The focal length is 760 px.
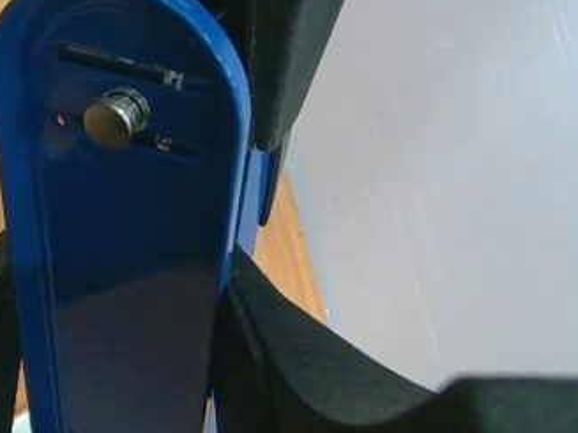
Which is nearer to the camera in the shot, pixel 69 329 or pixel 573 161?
pixel 69 329

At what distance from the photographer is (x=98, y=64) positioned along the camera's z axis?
0.317 feet

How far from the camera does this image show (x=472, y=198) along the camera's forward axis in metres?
0.64

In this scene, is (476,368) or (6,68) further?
(476,368)

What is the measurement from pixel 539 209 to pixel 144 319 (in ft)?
1.78

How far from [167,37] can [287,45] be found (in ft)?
0.09

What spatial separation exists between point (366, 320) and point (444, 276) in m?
0.08

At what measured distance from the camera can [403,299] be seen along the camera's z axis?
2.188ft

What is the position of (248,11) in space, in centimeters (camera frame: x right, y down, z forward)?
(-0.6, -3.2, 11.7)

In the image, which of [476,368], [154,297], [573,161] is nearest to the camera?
[154,297]

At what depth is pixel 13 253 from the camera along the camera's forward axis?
0.12m

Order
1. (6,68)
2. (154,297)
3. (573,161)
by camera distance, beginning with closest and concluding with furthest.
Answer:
(6,68) → (154,297) → (573,161)

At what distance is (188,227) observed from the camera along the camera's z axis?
0.11 metres

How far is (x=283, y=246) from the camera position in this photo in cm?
64.5

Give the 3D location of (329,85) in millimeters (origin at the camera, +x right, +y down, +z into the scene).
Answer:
(33, -114, 671)

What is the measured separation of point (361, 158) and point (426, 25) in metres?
0.12

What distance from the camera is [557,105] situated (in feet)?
2.00

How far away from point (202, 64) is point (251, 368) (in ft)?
0.12

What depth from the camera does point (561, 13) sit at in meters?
0.60

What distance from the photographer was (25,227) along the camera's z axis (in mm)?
114

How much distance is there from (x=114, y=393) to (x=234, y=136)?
5.5 cm

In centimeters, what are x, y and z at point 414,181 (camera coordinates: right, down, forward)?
(9.9, -3.0, 65.3)

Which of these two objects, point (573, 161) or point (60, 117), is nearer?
point (60, 117)
